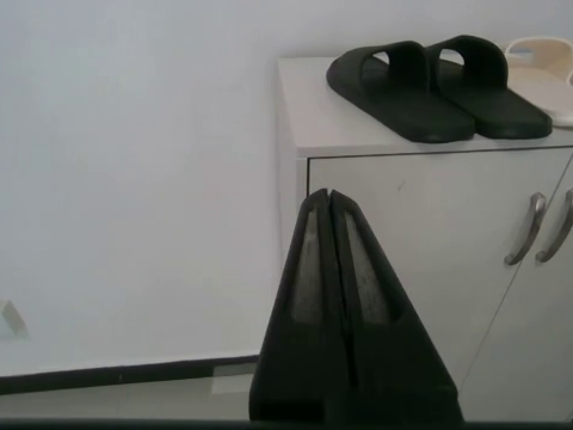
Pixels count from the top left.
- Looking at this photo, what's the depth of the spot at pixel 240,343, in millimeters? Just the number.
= 1006
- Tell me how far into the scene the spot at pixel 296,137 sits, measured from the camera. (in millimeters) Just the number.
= 359
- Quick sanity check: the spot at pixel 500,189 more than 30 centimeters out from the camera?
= Yep
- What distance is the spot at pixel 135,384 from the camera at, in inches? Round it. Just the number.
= 41
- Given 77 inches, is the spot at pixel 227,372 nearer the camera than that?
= Yep
